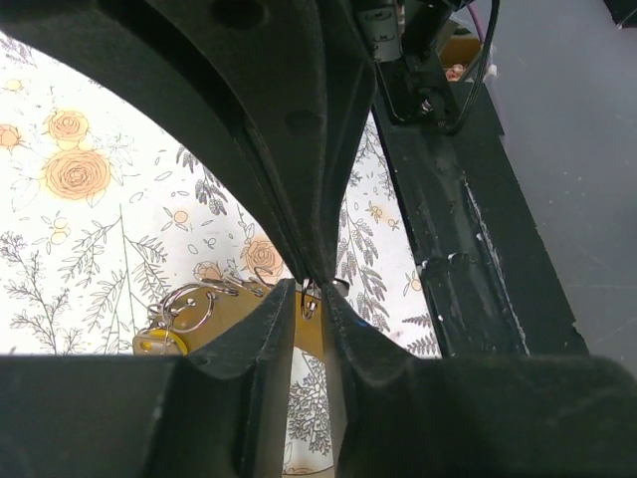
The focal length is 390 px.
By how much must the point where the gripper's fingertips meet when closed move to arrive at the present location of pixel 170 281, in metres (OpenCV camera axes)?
(-0.090, 0.007, 0.106)

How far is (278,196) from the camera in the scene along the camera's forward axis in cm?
11.3

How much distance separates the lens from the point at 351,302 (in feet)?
0.906

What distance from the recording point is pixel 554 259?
0.329 metres

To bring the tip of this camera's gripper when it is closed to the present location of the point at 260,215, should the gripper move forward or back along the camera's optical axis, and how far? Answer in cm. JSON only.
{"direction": "back", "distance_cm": 3.0}

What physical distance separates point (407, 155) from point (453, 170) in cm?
4.3

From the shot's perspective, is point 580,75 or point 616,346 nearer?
point 616,346

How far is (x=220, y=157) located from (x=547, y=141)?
0.389 metres

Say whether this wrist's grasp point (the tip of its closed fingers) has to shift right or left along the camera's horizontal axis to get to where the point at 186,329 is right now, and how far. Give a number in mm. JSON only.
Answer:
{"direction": "left", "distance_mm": 54}

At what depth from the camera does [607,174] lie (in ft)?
1.258

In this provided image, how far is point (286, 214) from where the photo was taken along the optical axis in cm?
11.8

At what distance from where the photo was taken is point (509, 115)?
15.13 inches

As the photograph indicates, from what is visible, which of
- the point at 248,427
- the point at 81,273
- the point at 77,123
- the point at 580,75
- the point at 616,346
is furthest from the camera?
the point at 580,75

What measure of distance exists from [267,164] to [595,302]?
0.339m

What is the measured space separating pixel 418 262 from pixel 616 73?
377 millimetres

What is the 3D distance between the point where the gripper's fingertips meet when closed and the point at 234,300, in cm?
3.8

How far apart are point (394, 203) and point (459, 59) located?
202 mm

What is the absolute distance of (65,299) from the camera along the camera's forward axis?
0.779 ft

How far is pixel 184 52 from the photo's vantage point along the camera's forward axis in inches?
2.87

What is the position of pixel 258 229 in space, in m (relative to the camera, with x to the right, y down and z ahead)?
(-0.038, -0.009, 0.282)

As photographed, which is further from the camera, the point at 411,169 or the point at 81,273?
the point at 411,169

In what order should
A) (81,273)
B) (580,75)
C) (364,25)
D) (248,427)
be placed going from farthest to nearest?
(580,75) → (81,273) → (364,25) → (248,427)

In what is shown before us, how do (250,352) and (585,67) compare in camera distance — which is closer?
(250,352)

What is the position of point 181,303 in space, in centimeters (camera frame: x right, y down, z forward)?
(-5.7, 2.7, 17.3)

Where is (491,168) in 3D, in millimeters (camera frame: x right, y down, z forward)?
(163, -67, 351)

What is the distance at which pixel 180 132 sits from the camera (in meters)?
0.094

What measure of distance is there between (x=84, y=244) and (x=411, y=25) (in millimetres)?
319
